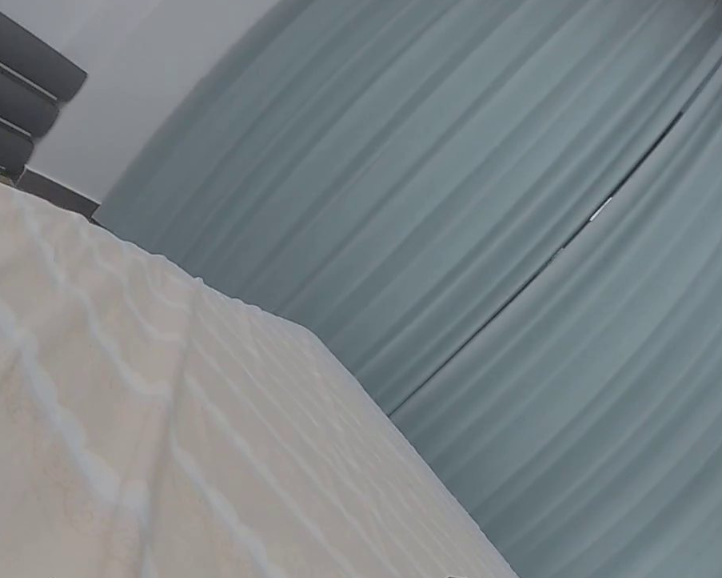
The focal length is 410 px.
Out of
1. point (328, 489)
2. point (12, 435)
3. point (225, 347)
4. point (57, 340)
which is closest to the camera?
point (12, 435)

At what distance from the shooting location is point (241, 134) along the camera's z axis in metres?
1.702

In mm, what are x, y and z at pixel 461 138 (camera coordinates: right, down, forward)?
(368, -541, 1518)

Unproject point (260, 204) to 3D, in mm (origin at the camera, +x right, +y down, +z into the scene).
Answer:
(-378, -336, 1599)

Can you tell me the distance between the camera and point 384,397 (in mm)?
1347

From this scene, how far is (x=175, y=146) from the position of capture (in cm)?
177.0

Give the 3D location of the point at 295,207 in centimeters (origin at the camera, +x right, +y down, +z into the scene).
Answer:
(-23.7, -30.8, 156.6)

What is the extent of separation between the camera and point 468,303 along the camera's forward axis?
54.27 inches

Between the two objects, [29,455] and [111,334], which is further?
[111,334]

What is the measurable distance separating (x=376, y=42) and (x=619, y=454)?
1.747 metres

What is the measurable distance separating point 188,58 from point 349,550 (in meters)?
2.030

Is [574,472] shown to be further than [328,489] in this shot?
Yes

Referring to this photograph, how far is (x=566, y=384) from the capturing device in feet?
4.177

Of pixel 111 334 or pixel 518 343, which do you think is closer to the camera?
pixel 111 334

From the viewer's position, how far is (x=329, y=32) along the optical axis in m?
1.752

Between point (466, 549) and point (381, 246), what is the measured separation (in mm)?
1031

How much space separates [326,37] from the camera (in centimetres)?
174.7

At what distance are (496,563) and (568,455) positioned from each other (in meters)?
0.593

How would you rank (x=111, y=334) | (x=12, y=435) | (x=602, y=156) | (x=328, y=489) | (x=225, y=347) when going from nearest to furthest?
(x=12, y=435) < (x=111, y=334) < (x=328, y=489) < (x=225, y=347) < (x=602, y=156)

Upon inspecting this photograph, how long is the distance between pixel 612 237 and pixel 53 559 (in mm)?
1604

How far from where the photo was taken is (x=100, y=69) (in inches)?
56.16

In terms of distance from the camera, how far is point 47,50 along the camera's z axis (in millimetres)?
1224

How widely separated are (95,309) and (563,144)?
1595mm
